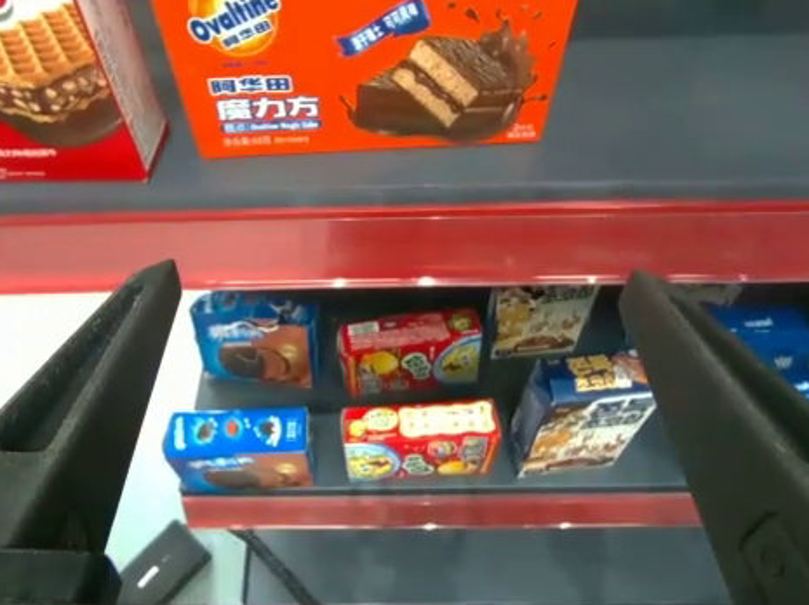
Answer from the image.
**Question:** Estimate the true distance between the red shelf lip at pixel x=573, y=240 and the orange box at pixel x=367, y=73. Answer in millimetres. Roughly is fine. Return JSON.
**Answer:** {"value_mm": 123}

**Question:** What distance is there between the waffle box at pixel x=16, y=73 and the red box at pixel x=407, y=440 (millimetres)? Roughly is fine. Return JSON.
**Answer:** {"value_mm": 415}

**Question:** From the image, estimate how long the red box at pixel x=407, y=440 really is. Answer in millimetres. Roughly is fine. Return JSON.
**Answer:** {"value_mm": 145}

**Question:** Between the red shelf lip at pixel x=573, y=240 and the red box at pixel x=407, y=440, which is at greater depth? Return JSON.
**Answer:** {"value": "red box"}

